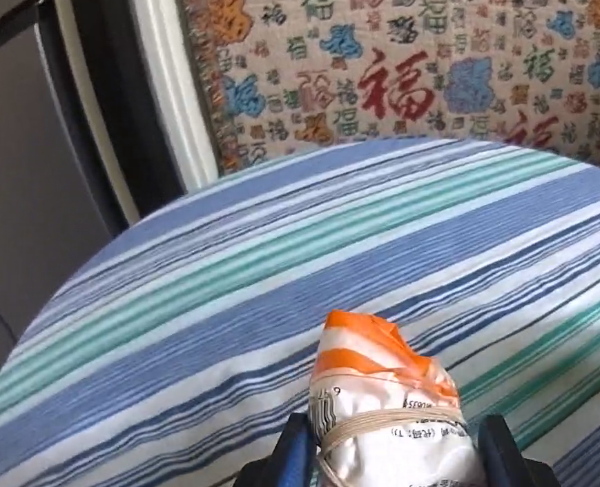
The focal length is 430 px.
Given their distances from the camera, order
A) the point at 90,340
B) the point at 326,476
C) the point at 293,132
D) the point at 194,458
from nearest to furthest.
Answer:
1. the point at 326,476
2. the point at 194,458
3. the point at 90,340
4. the point at 293,132

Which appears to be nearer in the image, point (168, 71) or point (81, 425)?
point (81, 425)

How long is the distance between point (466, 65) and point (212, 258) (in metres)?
0.496

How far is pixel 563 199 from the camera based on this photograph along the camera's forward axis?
12.75 inches

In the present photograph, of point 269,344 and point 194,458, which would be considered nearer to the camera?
point 194,458

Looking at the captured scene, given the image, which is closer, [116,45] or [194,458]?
[194,458]

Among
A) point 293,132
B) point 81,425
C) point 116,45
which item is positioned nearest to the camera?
point 81,425

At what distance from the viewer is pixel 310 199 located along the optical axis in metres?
0.392

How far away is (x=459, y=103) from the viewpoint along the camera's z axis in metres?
0.626

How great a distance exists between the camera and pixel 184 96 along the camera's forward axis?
609 mm

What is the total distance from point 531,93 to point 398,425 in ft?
2.259

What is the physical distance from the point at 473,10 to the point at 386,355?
61.9cm

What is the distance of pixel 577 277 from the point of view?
9.40 inches

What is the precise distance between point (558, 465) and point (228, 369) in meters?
0.182

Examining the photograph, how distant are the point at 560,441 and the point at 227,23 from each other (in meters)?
0.641

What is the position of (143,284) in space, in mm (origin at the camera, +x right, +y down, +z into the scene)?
(-129, 29, 335)

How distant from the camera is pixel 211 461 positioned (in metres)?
0.188

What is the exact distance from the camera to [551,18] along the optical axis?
534mm

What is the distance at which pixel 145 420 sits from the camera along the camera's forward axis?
21.8 centimetres

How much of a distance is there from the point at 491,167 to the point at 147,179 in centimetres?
52.0

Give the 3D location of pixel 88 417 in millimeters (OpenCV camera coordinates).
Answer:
(-137, 98, 227)

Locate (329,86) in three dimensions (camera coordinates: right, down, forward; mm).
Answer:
(35, -240, 624)

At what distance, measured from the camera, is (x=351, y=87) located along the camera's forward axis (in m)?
0.622
